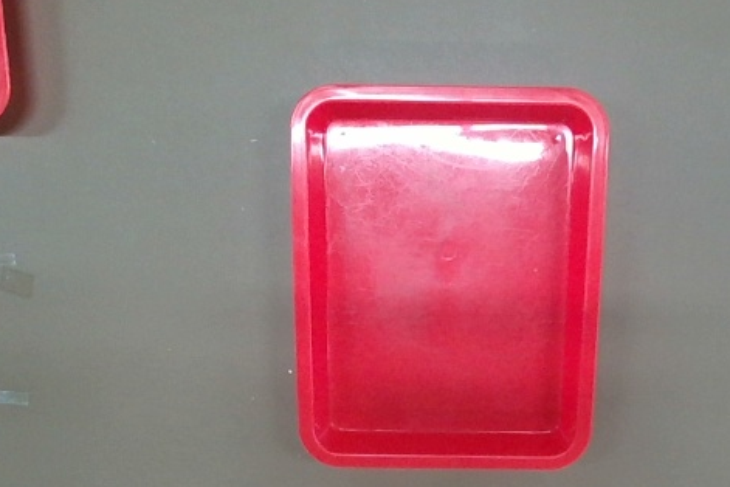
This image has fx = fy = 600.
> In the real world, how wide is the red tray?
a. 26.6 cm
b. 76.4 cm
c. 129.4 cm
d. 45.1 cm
a
